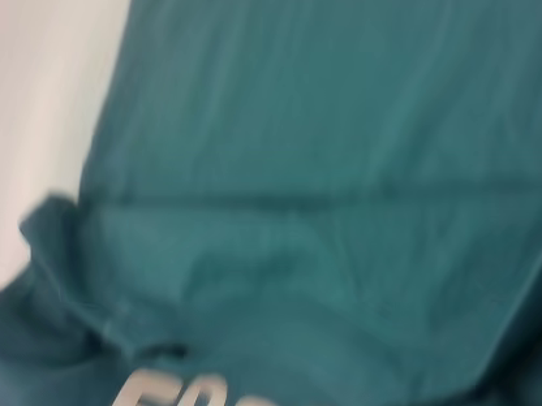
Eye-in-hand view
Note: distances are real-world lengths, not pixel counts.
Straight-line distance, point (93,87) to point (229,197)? 22.0 cm
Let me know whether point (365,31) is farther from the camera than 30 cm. Yes
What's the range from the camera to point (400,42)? 38.1 cm
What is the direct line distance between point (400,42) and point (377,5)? 3.0 cm
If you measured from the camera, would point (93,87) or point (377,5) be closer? Point (377,5)
